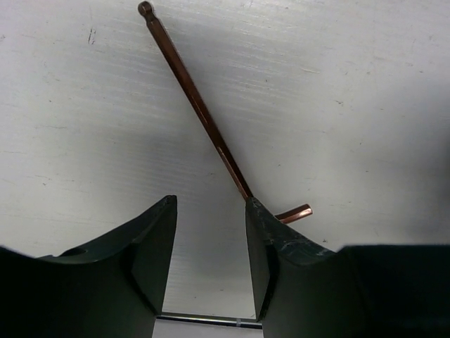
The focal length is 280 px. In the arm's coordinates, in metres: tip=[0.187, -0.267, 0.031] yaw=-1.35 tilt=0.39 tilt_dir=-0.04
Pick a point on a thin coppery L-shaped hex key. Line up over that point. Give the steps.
Thin coppery L-shaped hex key: at (155, 26)
Where the gripper would land: (207, 183)
Offset right in the image ≈ -0.022 m
Offset up in the image ≈ 0.085 m
Image right, in the arm's axes = (cos(yaw), sin(yaw)) = (cos(-1.35), sin(-1.35)) = (0.219, -0.976)
Image up, in the arm's axes = (-sin(yaw), cos(yaw)) = (0.976, 0.219)
Move = offset right × image right + offset up × image up = -0.022 × (0.219, -0.976) + 0.085 × (0.976, 0.219) = (0.078, 0.040) m
New position = tip + move = (0.187, -0.267) + (0.078, 0.040) = (0.265, -0.227) m
Length of the move = √(0.078² + 0.040²) = 0.088 m
Lined up already (within 0.02 m)? 0.088 ≥ 0.02, so no
